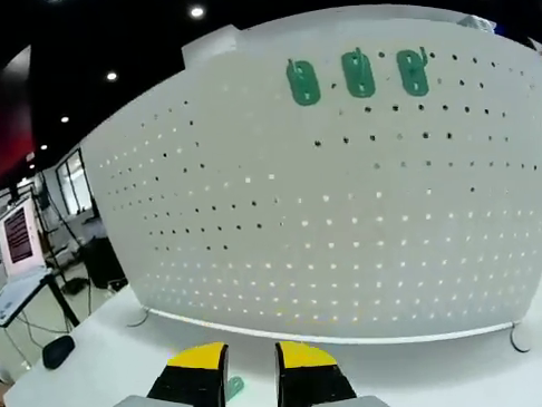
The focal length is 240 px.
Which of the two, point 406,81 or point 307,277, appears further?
point 307,277

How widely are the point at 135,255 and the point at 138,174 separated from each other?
15.8 centimetres

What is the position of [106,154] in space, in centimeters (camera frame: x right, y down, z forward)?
(-25.7, -8.8, 30.4)

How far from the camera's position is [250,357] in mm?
275

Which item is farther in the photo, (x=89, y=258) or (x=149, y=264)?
(x=89, y=258)

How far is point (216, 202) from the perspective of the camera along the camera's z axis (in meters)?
0.265

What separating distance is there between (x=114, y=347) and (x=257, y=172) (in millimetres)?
404

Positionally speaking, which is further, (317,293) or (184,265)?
(184,265)

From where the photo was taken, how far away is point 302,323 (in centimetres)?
28.2

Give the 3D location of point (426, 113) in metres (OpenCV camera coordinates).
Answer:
(0.139, -0.085, 0.166)

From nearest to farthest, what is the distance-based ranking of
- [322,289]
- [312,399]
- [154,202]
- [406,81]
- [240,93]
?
1. [312,399]
2. [406,81]
3. [240,93]
4. [322,289]
5. [154,202]

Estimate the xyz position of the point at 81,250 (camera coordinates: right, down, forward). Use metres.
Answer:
(-2.049, 0.444, 1.919)

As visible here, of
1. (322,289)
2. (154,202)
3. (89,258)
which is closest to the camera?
(322,289)

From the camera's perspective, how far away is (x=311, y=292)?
262mm

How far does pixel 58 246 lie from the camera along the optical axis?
9.949ft

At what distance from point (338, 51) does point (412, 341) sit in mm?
345

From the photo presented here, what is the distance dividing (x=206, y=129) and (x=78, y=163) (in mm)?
6167

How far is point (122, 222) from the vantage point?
0.340m

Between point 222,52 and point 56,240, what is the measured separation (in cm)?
493.1

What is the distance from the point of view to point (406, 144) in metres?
0.182

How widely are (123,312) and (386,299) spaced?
51.7 cm

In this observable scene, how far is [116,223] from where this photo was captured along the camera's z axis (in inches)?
13.68

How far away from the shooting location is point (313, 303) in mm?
267
